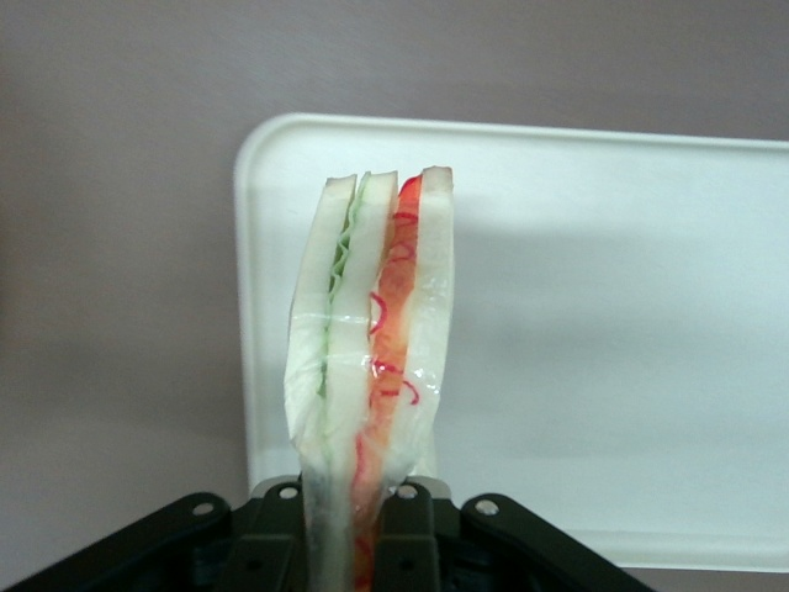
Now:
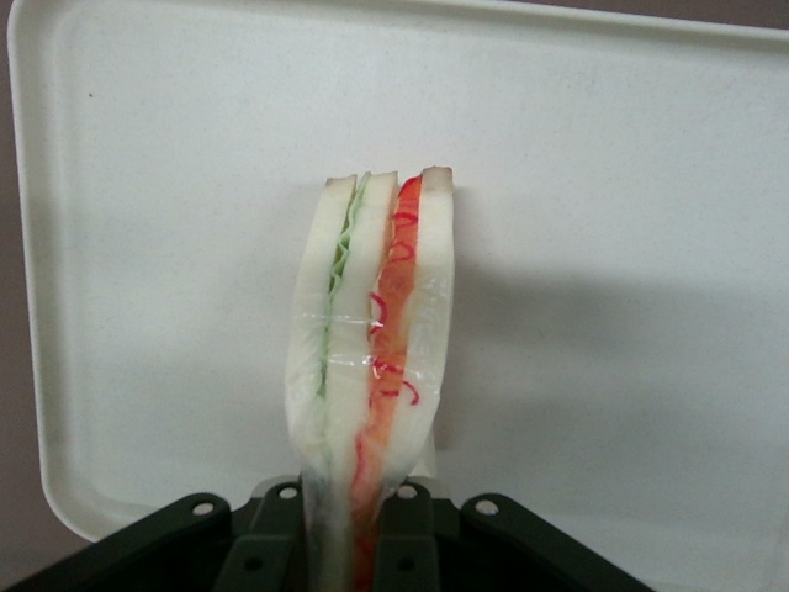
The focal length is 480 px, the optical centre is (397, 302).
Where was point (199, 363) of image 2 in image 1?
hidden
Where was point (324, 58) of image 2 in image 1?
[488, 174]
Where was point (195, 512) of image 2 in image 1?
on the gripper
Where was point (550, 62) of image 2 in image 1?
[661, 168]
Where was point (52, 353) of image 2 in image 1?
[261, 413]
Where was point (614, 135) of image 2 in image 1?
[707, 217]
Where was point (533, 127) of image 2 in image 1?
[647, 216]
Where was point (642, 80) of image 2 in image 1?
[728, 177]
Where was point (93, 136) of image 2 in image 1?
[297, 243]
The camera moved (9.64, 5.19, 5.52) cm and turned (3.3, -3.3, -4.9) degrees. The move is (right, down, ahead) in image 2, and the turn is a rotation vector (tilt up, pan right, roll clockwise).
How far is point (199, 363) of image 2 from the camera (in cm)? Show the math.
In image 1: hidden, so can't triangulate
Estimated depth ≈ 22.9 cm
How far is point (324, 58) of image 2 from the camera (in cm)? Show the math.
In image 1: (488, 174)
Lens distortion: small
Corrected for the turn = (488, 174) rotated by (-3.3, 3.3, 4.9) degrees = (525, 211)
Disparity in x = 525 − 324 = 201 px
Pixels from centre = 525 − 397 = 128 px
Depth = (focal length × move right − pixels from centre × move ahead) ÷ disparity = (480 × 9.64 − 128 × 5.52) ÷ 201 = (4627.2 − 706.56) ÷ 201 = 3920.64 ÷ 201 = 19.5 cm
